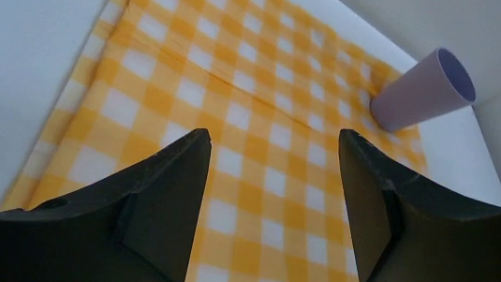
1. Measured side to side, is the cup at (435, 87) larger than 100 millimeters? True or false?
False.
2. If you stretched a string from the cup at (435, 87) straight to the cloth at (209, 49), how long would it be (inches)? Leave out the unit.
11.2
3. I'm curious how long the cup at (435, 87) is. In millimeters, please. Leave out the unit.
142
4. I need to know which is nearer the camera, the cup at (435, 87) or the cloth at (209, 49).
cloth
